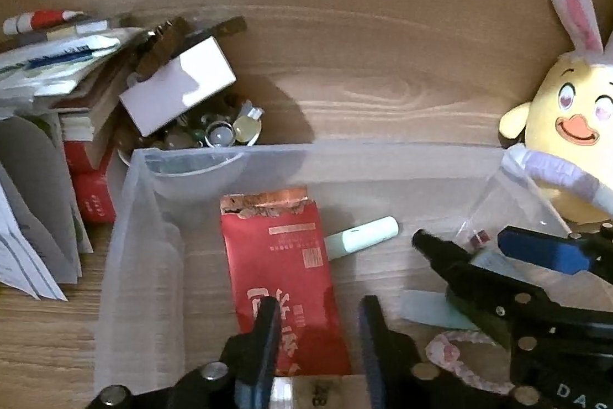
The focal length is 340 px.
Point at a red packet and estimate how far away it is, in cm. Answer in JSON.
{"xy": [273, 234], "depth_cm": 18.3}
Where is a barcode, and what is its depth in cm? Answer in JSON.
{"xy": [313, 259], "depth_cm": 18.6}
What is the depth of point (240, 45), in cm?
24.5
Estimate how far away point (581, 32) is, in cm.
23.5
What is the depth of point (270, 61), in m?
0.26
